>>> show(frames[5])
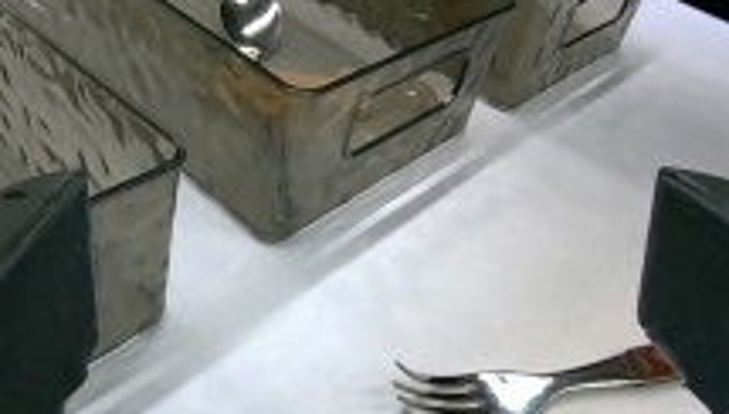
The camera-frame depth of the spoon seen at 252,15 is 397 millimetres.
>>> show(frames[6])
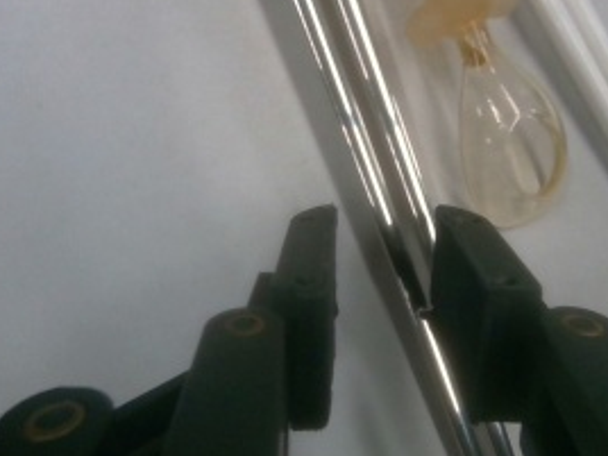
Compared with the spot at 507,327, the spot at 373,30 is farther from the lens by 53 millimetres.
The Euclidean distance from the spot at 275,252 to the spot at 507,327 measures 63 millimetres.
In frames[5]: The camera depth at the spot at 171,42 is 286 millimetres.
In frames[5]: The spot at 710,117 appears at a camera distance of 467 millimetres.
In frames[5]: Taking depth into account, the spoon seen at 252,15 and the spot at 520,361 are 231 millimetres apart.
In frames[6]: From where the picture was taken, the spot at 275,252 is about 122 millimetres away.
